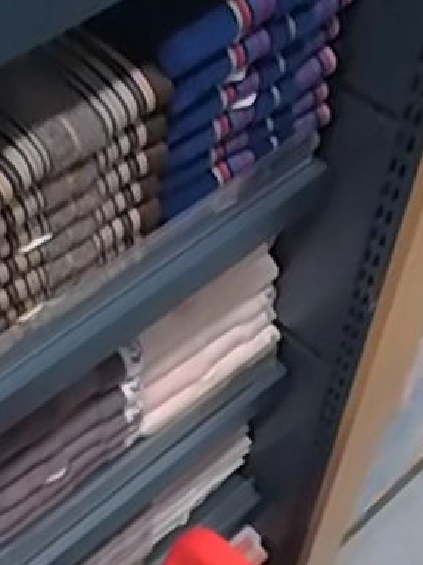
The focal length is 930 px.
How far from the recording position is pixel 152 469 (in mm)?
1002

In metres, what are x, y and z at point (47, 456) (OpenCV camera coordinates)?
(-0.144, 0.153, 0.801)

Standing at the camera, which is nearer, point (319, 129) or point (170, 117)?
point (170, 117)

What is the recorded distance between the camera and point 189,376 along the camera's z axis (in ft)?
3.079

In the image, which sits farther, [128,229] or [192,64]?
[128,229]

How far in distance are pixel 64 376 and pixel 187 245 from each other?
14.6 cm

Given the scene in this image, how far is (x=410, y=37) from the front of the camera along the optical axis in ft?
2.305

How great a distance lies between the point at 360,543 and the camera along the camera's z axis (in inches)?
67.18

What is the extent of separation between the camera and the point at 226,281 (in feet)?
2.980

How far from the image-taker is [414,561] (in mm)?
1718

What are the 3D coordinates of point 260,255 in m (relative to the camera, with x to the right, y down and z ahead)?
(0.047, -0.025, 0.930)

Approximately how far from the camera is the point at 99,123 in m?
0.558

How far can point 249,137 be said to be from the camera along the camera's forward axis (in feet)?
2.329

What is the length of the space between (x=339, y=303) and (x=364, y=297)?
0.126 feet

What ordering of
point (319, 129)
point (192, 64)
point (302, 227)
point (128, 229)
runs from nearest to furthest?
point (192, 64) → point (128, 229) → point (319, 129) → point (302, 227)

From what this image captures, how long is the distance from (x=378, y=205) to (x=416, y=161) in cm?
6.0

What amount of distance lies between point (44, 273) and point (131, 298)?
5.79 inches

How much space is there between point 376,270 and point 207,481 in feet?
1.513

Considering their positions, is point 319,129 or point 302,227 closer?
point 319,129

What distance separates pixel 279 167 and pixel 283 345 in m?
0.298

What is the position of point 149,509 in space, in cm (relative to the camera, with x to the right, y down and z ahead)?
(-7.0, 25.7, 103.5)

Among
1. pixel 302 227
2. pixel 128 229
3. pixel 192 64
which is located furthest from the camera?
pixel 302 227

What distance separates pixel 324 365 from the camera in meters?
1.001
